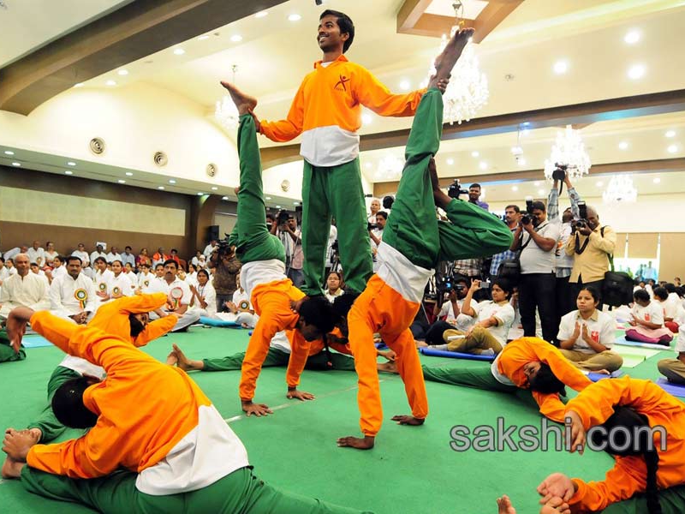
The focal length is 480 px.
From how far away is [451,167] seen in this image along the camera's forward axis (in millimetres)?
13916

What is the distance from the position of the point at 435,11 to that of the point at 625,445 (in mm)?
6178

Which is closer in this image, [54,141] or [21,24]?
[21,24]

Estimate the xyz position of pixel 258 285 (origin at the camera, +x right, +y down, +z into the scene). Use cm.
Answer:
(-57, 19, 317)

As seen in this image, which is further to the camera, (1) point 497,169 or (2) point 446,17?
(1) point 497,169

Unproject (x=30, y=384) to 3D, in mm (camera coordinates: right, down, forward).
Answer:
(-2074, 845, 3101)

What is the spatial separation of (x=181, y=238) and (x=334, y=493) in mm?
14093

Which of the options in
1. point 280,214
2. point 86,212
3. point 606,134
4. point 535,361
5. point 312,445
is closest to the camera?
point 312,445

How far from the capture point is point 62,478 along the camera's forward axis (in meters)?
1.61

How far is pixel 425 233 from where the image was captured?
91.4 inches

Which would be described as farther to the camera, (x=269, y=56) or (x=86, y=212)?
(x=86, y=212)

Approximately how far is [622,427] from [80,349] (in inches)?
69.6

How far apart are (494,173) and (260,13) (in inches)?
379

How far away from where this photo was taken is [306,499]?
1421mm

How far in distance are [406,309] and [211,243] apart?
12638 mm

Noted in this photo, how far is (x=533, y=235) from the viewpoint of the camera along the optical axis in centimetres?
447

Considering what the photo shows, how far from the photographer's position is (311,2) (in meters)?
6.04

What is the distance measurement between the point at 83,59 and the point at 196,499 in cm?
742

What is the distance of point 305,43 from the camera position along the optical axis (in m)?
7.87

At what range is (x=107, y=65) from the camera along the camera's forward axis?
710cm

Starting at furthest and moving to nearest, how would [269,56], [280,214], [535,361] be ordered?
[269,56], [280,214], [535,361]

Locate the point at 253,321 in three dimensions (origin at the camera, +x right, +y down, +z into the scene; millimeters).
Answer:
(-1178, 857, 6285)

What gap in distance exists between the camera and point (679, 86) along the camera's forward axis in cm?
749
